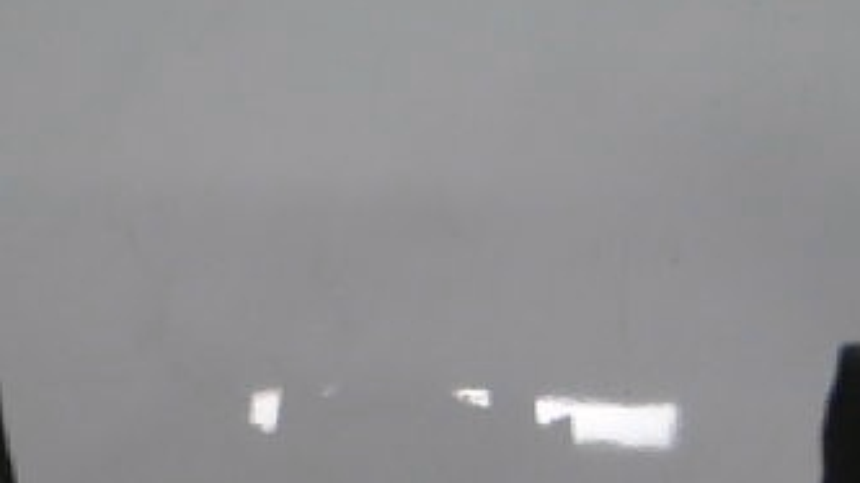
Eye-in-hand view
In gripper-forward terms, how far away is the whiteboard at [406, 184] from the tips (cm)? 22.3 centimetres
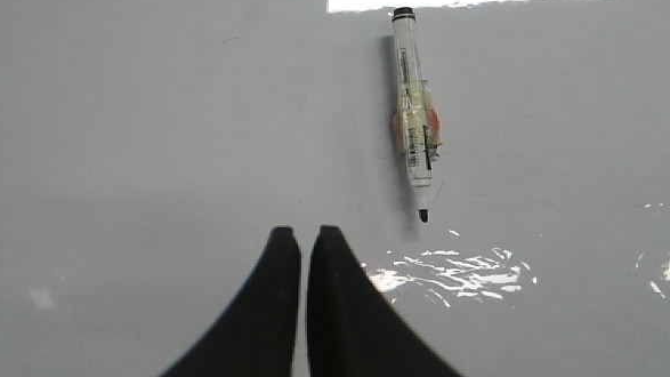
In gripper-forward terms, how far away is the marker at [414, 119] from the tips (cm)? 22.9 centimetres
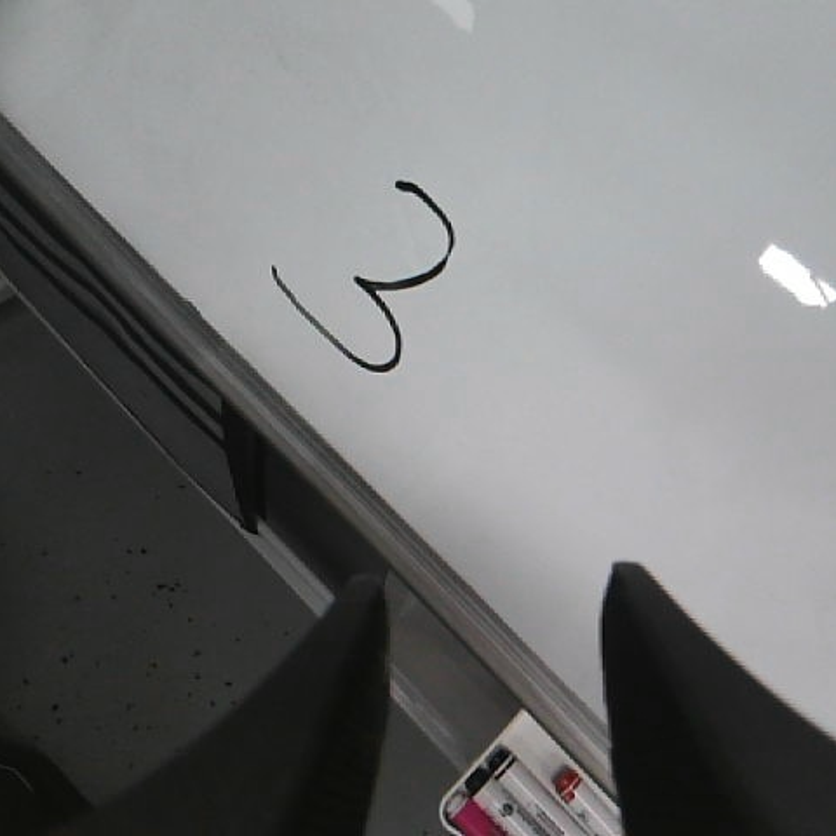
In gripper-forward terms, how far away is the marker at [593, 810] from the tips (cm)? 25.7 centimetres
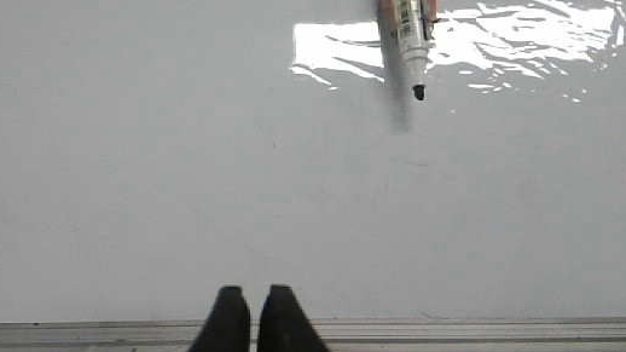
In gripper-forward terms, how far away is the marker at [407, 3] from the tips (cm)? 22.6 centimetres
